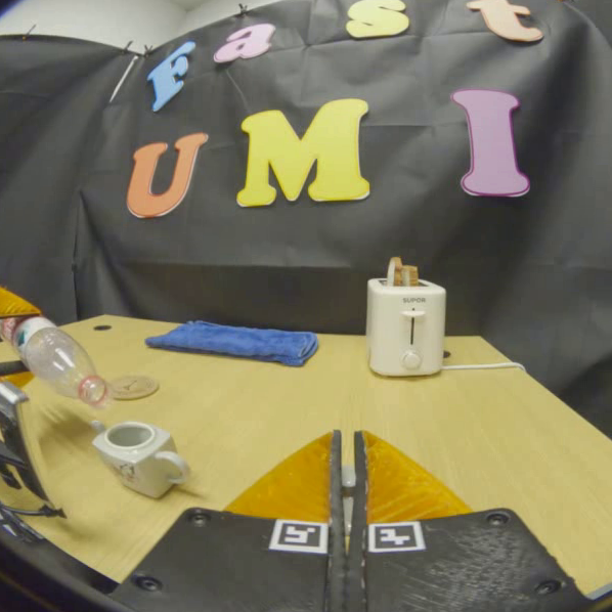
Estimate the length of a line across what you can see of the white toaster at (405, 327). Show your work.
True size: about 12.8 cm
Opposite edges: (366, 326), (444, 329)
Size in the image = sqrt((444 - 366)^2 + (329 - 326)^2) = 78 px
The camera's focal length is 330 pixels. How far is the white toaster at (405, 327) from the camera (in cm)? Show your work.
Distance from the camera = focal length * true size / size in the image = 330 * 12.8 / 78 = 54.2 cm
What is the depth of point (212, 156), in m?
0.814
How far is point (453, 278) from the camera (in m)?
0.714
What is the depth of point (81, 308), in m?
0.857
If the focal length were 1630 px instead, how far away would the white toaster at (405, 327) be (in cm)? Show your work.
Distance from the camera = focal length * true size / size in the image = 1630 * 12.8 / 78 = 267.5 cm
